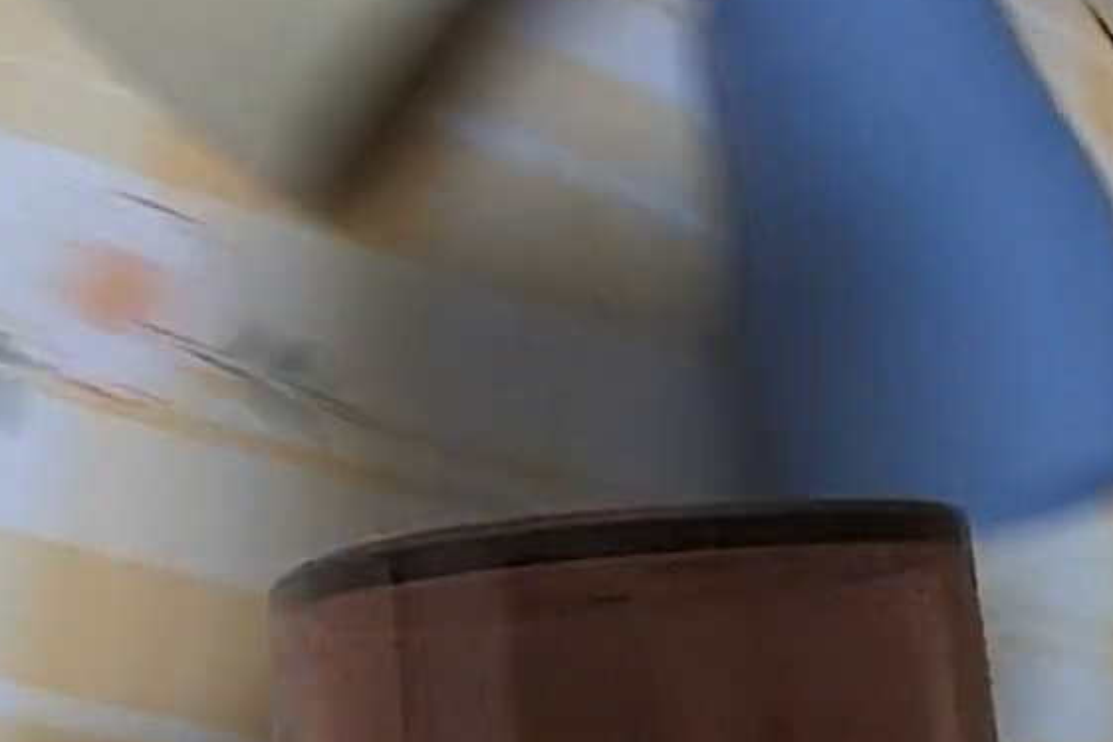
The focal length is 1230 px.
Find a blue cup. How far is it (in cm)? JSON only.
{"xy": [953, 330], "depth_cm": 16.4}
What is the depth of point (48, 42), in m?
0.16
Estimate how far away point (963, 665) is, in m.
0.10
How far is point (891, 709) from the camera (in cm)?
9.4
